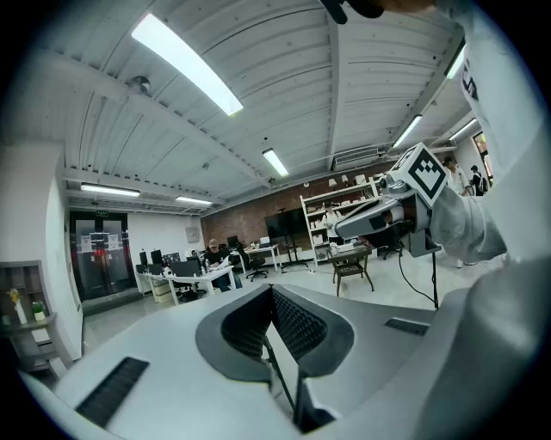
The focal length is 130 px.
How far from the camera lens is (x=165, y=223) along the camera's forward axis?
3963mm

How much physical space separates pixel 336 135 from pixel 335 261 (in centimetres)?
228.9

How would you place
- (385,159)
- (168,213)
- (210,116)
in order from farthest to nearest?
(168,213) > (385,159) > (210,116)

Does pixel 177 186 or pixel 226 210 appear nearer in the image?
pixel 177 186

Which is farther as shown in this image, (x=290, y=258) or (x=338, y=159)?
(x=290, y=258)

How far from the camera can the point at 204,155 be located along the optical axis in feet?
7.043

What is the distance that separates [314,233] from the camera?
368.8cm

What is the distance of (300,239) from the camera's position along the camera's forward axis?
4.033 m

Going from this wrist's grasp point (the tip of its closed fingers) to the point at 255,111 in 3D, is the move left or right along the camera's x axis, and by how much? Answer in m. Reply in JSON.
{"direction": "left", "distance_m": 0.258}

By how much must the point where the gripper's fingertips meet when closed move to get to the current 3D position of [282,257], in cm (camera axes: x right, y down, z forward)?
(31.4, 117.4, 407.0)

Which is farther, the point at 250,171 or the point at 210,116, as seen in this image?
the point at 250,171

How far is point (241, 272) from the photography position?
13.592ft

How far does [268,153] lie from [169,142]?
1627mm

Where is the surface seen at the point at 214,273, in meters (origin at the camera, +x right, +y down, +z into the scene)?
(-0.885, 0.815, 1.798)

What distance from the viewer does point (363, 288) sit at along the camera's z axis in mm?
1627

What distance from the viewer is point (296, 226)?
368.2 cm

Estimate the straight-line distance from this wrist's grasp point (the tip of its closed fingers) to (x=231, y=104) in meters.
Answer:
1.531

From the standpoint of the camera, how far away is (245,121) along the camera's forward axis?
1.663 meters

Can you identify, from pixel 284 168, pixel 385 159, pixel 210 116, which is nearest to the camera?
pixel 210 116

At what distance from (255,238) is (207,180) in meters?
2.479

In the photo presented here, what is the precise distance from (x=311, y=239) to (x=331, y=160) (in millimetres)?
2224

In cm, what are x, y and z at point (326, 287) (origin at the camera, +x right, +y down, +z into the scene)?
(94.6, 118.8, 204.4)

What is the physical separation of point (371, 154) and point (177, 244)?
7.110 m

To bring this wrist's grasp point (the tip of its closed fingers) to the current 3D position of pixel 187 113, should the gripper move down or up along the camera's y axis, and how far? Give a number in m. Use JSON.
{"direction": "up", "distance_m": 1.430}

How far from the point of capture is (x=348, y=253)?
1.610 metres

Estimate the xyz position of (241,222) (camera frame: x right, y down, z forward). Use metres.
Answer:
(-1.189, 0.067, 4.804)

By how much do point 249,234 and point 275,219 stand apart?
135.5cm
